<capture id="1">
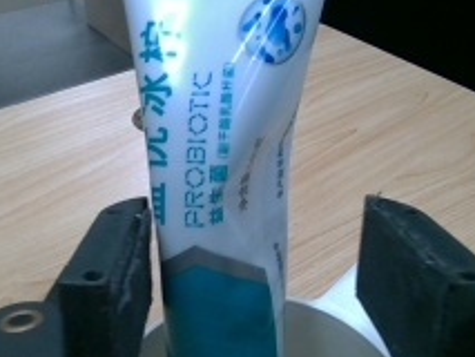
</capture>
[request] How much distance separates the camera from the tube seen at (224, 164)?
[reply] 7.9 cm
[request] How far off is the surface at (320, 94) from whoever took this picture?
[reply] 42.2 cm
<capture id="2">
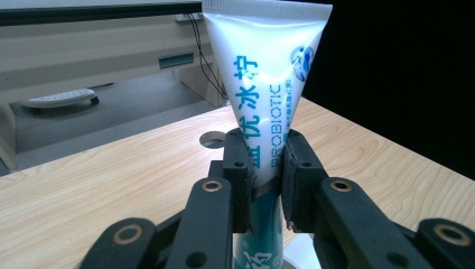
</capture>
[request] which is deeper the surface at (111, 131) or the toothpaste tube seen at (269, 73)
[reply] the surface at (111, 131)
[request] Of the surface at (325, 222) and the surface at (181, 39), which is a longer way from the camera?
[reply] the surface at (181, 39)
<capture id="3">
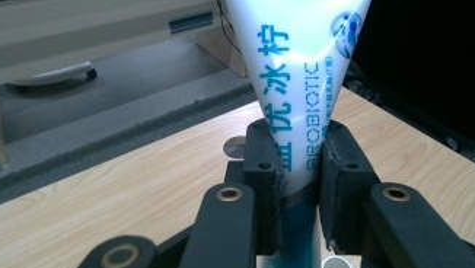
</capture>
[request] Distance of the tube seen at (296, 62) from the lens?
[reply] 7.8 cm
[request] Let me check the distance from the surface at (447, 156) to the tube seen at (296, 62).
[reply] 45.8 cm
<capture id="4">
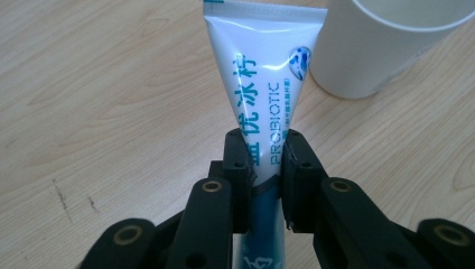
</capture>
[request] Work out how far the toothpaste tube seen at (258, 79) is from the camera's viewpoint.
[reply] 7.9 cm
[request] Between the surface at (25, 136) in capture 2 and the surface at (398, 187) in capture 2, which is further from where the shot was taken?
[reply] the surface at (25, 136) in capture 2
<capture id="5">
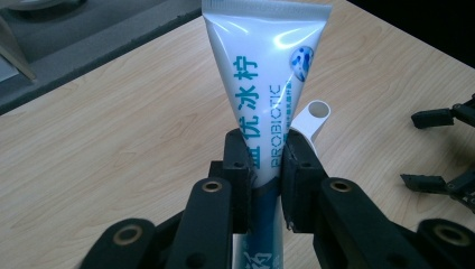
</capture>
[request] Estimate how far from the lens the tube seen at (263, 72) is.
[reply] 7.7 cm
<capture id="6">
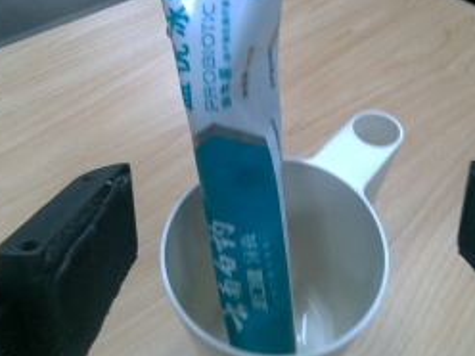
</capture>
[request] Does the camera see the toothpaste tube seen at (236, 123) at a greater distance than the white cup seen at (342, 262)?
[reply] no
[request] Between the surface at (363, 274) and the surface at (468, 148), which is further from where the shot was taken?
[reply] the surface at (468, 148)
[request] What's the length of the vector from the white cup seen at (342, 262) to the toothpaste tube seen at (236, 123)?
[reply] 9.0 cm
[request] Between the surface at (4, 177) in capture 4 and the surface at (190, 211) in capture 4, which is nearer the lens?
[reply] the surface at (190, 211) in capture 4
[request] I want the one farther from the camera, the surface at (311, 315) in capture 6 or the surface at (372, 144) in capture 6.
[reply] the surface at (311, 315) in capture 6
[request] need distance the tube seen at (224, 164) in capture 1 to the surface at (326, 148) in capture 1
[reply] 29.1 cm
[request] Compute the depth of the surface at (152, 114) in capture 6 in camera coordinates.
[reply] 31.5 cm
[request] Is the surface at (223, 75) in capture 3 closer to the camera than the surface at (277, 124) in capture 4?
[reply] no
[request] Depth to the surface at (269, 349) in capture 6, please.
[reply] 15.0 cm
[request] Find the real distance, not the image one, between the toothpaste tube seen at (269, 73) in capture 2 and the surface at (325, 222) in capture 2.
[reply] 4.8 cm
